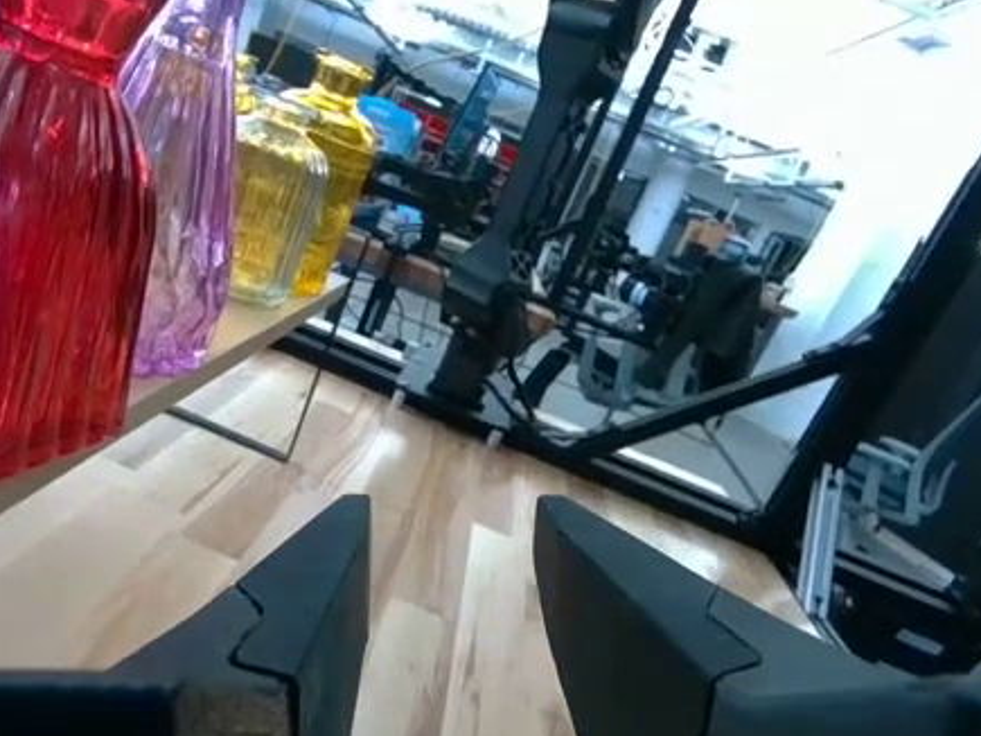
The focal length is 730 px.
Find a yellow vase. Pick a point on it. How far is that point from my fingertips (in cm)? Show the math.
Where the fingertips would meet: at (464, 529), depth ~ 11.0 cm
Yellow vase: at (343, 134), depth ~ 39.2 cm
Forward = object depth - fingertip depth = 39.2 - 11.0 = 28.2 cm
Right of the fingertips ~ -3.9 cm
Down from the fingertips ~ -16.2 cm
Straight-line distance = sqrt(forward**2 + right**2 + down**2) = sqrt(28.2**2 + (-3.9)**2 + (-16.2)**2) = 32.8 cm
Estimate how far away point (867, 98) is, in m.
4.05
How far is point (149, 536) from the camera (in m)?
0.41
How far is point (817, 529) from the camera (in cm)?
69.9
